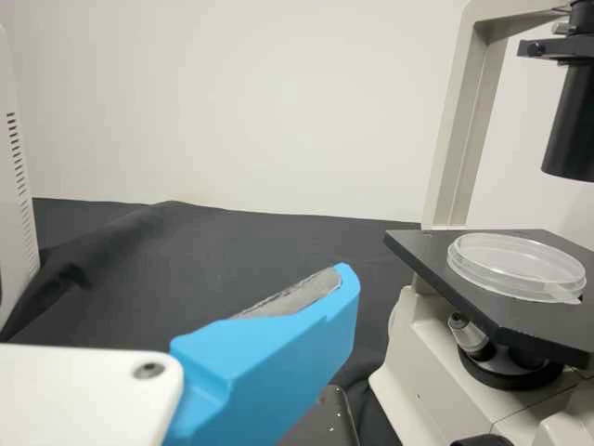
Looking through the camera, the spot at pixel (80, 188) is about 101.2 centimeters away.
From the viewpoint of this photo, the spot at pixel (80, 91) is 93.6 centimeters away.
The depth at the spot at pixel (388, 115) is 92.0 centimeters.
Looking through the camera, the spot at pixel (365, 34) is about 86.8 centimeters away.
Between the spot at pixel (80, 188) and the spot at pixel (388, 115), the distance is 76.7 centimeters.
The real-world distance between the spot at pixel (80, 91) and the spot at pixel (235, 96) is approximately 35.6 centimeters.
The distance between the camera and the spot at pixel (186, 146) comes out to 96.5 centimeters.
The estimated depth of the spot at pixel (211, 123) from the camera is 94.4 centimeters.
